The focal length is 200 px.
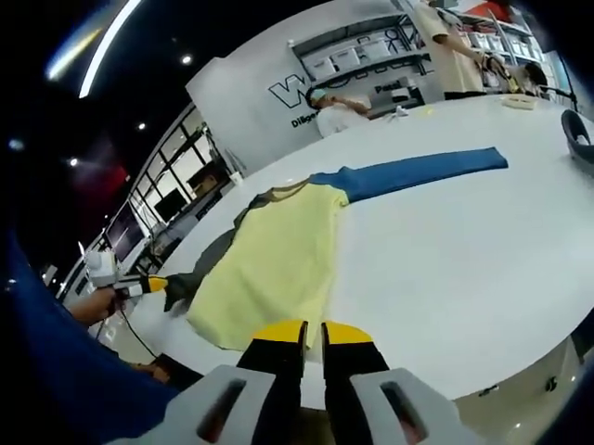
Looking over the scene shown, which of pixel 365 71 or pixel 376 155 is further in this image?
pixel 365 71

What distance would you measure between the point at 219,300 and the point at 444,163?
0.442 metres

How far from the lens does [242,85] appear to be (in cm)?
218.1

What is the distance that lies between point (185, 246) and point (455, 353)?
906mm

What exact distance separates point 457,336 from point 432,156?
1.133 ft

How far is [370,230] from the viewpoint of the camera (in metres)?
0.249

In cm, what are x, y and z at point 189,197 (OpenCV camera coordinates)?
(-293.3, -87.1, 413.7)

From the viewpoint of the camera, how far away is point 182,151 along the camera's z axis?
11.409ft

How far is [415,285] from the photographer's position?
0.155 metres

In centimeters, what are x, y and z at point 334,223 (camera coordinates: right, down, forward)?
(3.7, -1.2, 28.5)

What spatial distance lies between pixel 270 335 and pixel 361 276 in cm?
13.4

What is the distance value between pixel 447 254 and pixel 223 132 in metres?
3.228

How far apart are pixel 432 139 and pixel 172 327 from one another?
728mm

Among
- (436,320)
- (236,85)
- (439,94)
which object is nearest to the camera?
(436,320)

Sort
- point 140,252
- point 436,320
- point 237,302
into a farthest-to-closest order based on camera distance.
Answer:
point 140,252 → point 237,302 → point 436,320

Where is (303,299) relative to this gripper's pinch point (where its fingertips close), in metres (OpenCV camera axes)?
(-0.018, 0.014, 0.066)

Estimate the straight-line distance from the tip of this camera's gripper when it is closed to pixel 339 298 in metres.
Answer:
0.065

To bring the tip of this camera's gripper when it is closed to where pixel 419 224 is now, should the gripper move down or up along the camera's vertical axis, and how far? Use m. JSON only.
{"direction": "up", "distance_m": 0.064}

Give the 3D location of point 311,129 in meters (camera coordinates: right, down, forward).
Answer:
(0.030, -1.500, 2.583)

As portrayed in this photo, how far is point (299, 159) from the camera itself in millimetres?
874

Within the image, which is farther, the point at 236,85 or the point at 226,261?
the point at 236,85

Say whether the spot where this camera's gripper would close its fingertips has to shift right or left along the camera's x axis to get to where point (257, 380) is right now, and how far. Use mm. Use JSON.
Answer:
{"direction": "left", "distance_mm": 29}

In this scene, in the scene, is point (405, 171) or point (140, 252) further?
point (140, 252)

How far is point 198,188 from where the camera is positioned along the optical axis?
2452 millimetres

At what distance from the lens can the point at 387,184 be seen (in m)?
0.308

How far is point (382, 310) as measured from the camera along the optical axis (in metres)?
0.155

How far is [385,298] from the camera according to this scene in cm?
16.2
